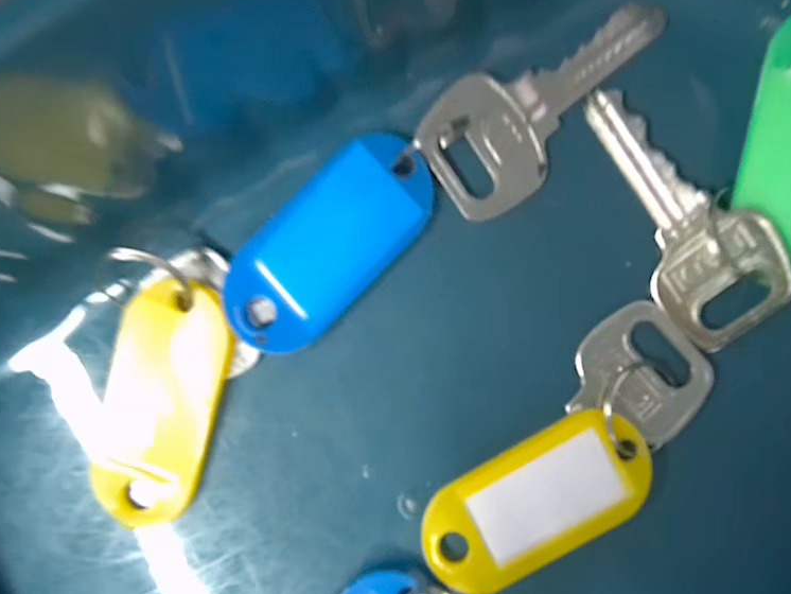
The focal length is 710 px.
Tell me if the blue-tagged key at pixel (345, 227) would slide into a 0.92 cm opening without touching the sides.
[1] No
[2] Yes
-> 1
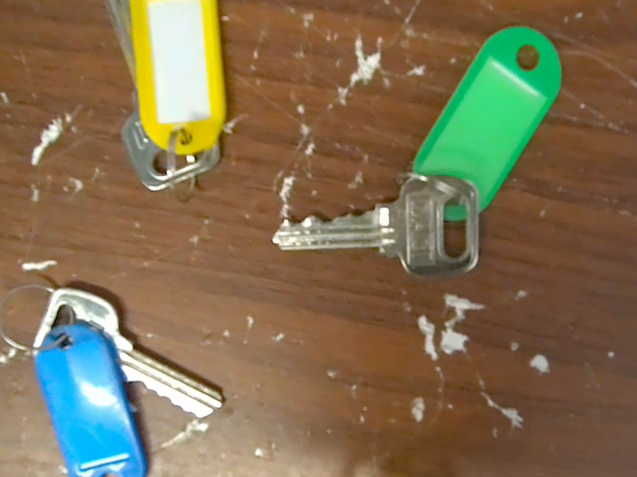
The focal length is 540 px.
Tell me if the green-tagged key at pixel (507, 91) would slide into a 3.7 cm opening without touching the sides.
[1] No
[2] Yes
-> 2
